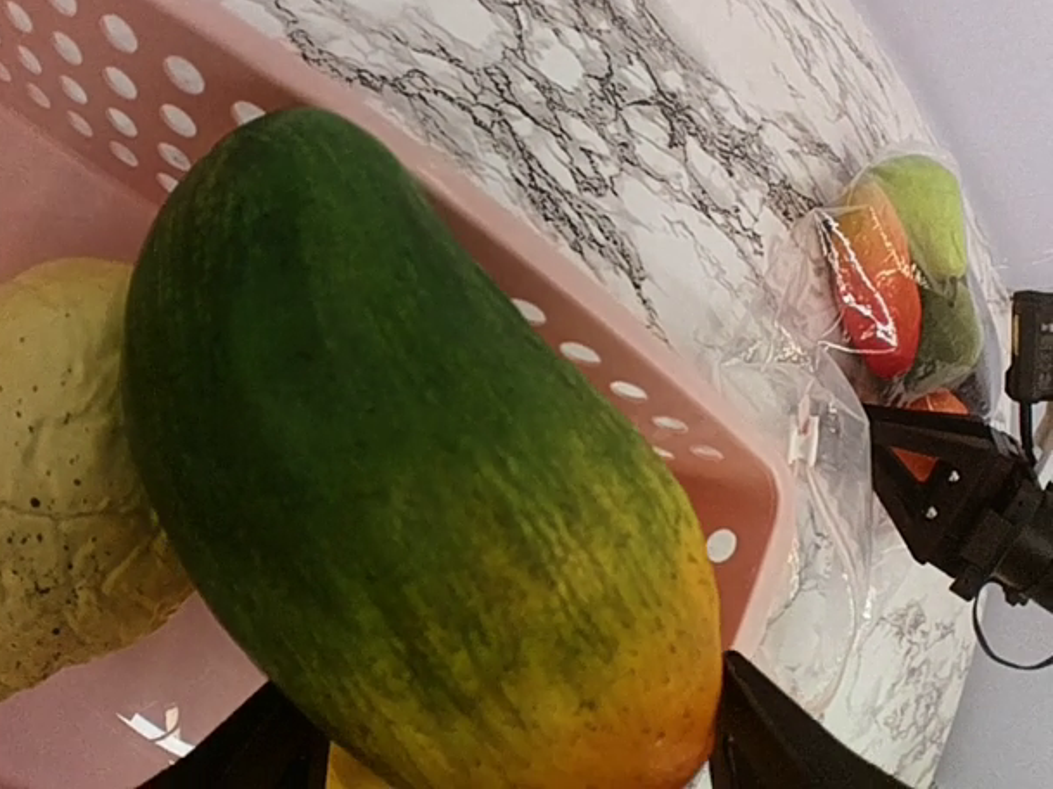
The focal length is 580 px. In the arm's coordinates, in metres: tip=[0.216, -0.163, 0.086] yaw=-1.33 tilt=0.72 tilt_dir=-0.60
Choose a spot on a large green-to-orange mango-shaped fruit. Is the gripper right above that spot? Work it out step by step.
Large green-to-orange mango-shaped fruit: at (398, 478)
Where the gripper would land: (516, 689)
Offset right in the image ≈ -0.029 m
Offset up in the image ≈ 0.043 m
Image right, in the arm's axes = (cos(yaw), sin(yaw)) = (cos(-1.33), sin(-1.33)) = (0.238, -0.971)
Image up, in the arm's axes = (-sin(yaw), cos(yaw)) = (0.971, 0.238)
Move = offset right × image right + offset up × image up = -0.029 × (0.238, -0.971) + 0.043 × (0.971, 0.238) = (0.035, 0.038) m
Target = tip + move = (0.216, -0.163) + (0.035, 0.038) = (0.251, -0.125) m
Distance to move = √(0.035² + 0.038²) = 0.052 m
Lined up (within 0.02 m)? 0.052 ≥ 0.02, so no
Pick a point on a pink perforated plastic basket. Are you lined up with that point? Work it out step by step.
Pink perforated plastic basket: at (673, 391)
Where the gripper would land: (516, 689)
Offset right in the image ≈ 0.040 m
Offset up in the image ≈ 0.052 m
Image right, in the arm's axes = (cos(yaw), sin(yaw)) = (cos(-1.33), sin(-1.33)) = (0.238, -0.971)
Image up, in the arm's axes = (-sin(yaw), cos(yaw)) = (0.971, 0.238)
Move = offset right × image right + offset up × image up = 0.040 × (0.238, -0.971) + 0.052 × (0.971, 0.238) = (0.060, -0.026) m
Target = tip + move = (0.216, -0.163) + (0.060, -0.026) = (0.276, -0.189) m
Distance to move = √(0.060² + (-0.026)²) = 0.065 m
Lined up (within 0.02 m)? 0.065 ≥ 0.02, so no
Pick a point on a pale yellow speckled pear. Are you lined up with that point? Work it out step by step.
Pale yellow speckled pear: at (33, 478)
Where the gripper would land: (516, 689)
Offset right in the image ≈ -0.072 m
Offset up in the image ≈ 0.041 m
Image right, in the arm's axes = (cos(yaw), sin(yaw)) = (cos(-1.33), sin(-1.33)) = (0.238, -0.971)
Image up, in the arm's axes = (-sin(yaw), cos(yaw)) = (0.971, 0.238)
Move = offset right × image right + offset up × image up = -0.072 × (0.238, -0.971) + 0.041 × (0.971, 0.238) = (0.023, 0.080) m
Target = tip + move = (0.216, -0.163) + (0.023, 0.080) = (0.239, -0.083) m
Distance to move = √(0.023² + 0.080²) = 0.083 m
Lined up (within 0.02 m)? 0.083 ≥ 0.02, so no
